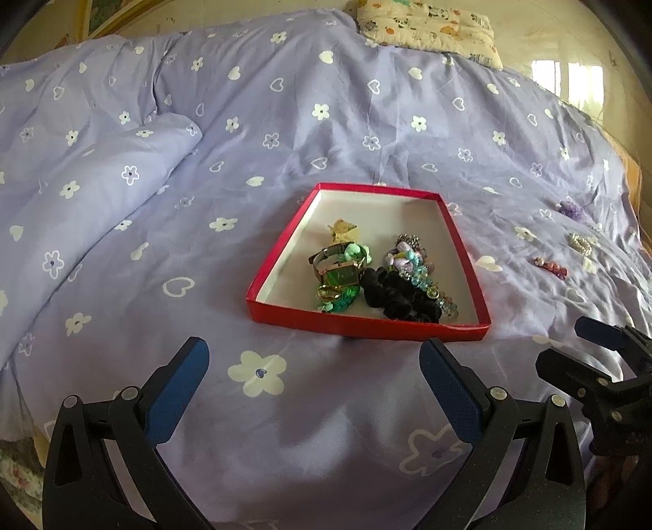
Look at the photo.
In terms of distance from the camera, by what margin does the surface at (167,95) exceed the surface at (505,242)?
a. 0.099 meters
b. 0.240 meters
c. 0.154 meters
b. 0.240 meters
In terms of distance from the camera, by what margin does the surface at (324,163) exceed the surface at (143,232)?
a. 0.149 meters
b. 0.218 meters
a. 0.149 meters
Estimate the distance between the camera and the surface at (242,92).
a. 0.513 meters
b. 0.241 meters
a. 0.513 meters
